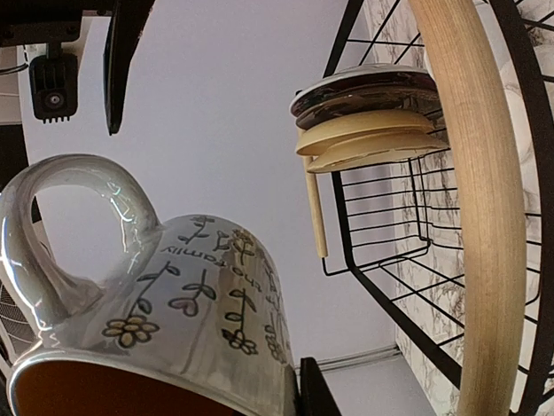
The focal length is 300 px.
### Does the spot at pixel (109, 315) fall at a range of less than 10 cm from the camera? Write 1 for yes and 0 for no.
1

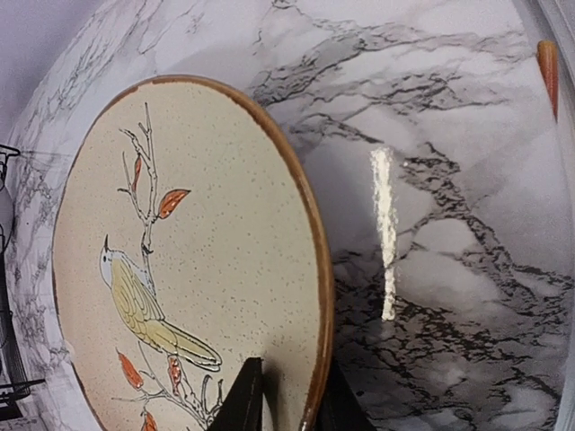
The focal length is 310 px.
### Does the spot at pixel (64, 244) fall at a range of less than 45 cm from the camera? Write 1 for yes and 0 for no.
1

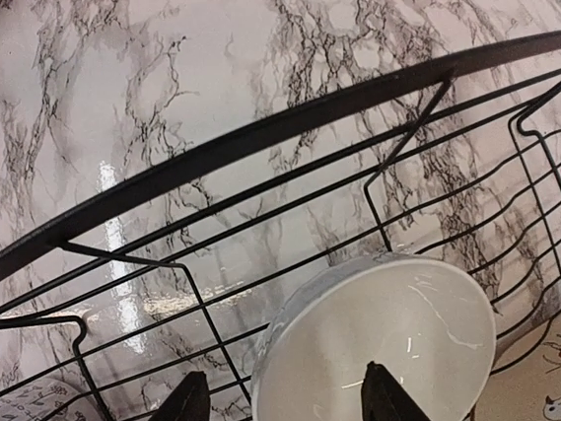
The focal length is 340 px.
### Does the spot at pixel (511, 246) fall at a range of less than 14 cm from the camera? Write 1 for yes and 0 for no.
0

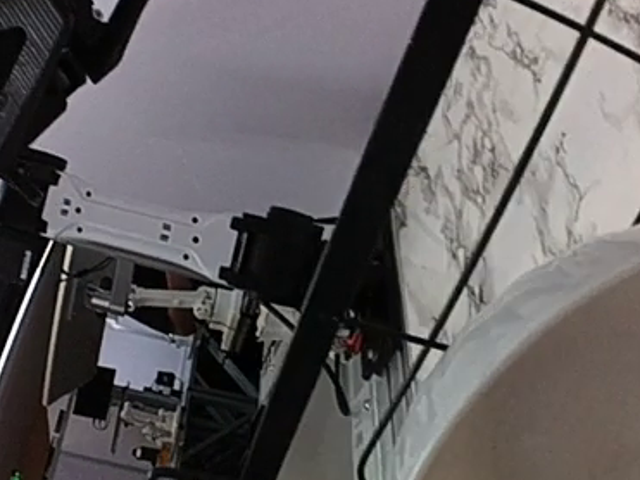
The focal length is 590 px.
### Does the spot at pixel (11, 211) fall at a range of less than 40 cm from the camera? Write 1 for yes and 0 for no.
0

